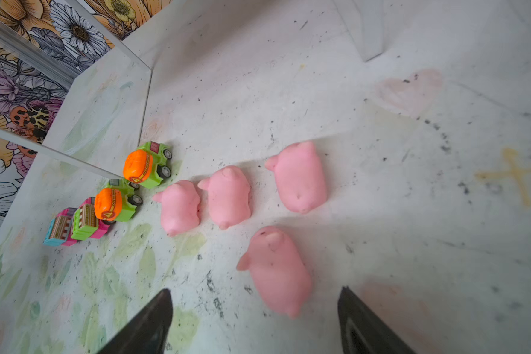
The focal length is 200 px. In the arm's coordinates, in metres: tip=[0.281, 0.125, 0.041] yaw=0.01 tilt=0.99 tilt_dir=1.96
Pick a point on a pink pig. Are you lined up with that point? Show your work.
Pink pig: pixel (272, 261)
Going straight down, the gripper lands at: (267, 297)
Gap right in the image ≈ 0.005 m
Gap up in the image ≈ 0.017 m
Image right, in the arm's axes = (cos(yaw), sin(yaw)) = (cos(0.01), sin(0.01)) = (1.000, 0.010)
Image up, in the arm's axes = (-sin(yaw), cos(yaw)) = (-0.010, 1.000)
Move = gap right · image right + gap up · image up = 0.005 · (1.000, 0.010) + 0.017 · (-0.010, 1.000) = (0.005, 0.017) m
New position = tip + move = (0.281, 0.125) + (0.005, 0.017) = (0.286, 0.142) m
Length of the move = √(0.005² + 0.017²) = 0.018 m
Lined up (within 0.02 m)? 0.018 < 0.02, so yes
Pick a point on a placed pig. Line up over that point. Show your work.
Placed pig: pixel (227, 186)
Going straight down, the gripper lands at: (267, 297)
Gap right in the image ≈ -0.027 m
Gap up in the image ≈ 0.065 m
Image right, in the arm's axes = (cos(yaw), sin(yaw)) = (cos(0.01), sin(0.01)) = (1.000, 0.010)
Image up, in the arm's axes = (-sin(yaw), cos(yaw)) = (-0.010, 1.000)
Move = gap right · image right + gap up · image up = -0.027 · (1.000, 0.010) + 0.065 · (-0.010, 1.000) = (-0.028, 0.065) m
New position = tip + move = (0.281, 0.125) + (-0.028, 0.065) = (0.253, 0.190) m
Length of the move = √((-0.028)² + 0.065²) = 0.071 m
Lined up already (within 0.02 m)? 0.071 ≥ 0.02, so no
